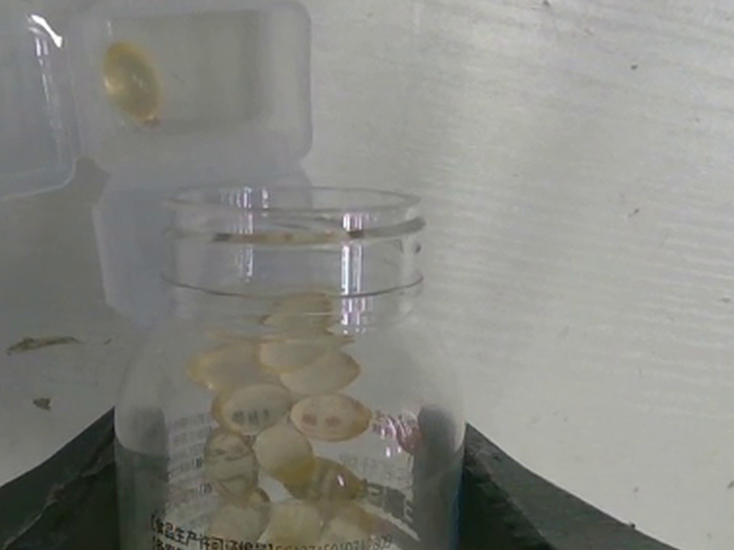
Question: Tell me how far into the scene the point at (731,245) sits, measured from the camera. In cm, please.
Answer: ~18.8 cm

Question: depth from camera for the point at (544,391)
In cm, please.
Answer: ~19.7 cm

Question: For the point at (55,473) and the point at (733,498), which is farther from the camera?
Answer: The point at (733,498)

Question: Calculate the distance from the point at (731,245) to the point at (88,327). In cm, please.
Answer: ~15.0 cm

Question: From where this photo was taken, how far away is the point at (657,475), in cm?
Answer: ~21.8 cm

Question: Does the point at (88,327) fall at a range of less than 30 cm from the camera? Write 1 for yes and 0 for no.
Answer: 1

